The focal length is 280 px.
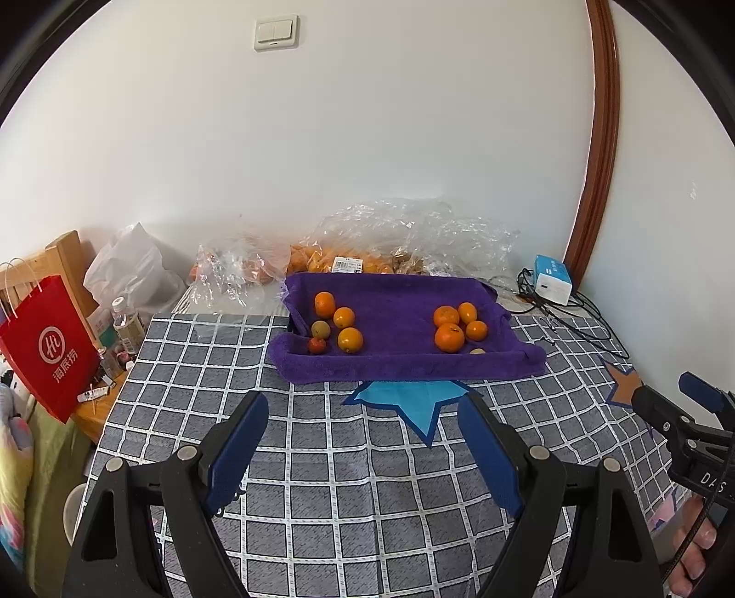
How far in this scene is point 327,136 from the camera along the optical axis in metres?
0.48

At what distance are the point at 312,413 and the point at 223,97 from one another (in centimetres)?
61.6

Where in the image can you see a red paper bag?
[50, 345]

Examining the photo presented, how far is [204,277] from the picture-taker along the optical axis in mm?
415

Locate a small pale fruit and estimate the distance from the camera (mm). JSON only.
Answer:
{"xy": [477, 352], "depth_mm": 363}

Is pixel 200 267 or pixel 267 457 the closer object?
pixel 267 457

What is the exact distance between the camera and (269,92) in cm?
40.3

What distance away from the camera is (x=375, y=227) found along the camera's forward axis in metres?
0.55

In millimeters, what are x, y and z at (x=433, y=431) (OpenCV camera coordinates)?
(79, 125, 288)

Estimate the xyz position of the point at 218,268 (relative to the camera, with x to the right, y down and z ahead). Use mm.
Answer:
(-248, -87, 434)

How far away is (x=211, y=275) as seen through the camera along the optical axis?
0.42 meters

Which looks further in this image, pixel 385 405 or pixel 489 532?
pixel 385 405

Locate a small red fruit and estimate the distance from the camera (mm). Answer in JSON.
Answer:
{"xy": [317, 345], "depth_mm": 358}

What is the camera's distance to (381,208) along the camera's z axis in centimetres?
51.1

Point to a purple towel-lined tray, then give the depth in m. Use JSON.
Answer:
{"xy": [394, 364], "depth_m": 0.329}

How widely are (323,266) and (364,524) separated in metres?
0.45

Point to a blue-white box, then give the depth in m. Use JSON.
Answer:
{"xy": [551, 278], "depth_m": 0.515}

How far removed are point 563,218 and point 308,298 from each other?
0.69m

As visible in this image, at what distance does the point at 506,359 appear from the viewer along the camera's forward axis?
34.0cm

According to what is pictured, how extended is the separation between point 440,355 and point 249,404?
0.28m

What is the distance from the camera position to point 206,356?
13.72 inches

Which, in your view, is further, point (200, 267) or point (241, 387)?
point (200, 267)
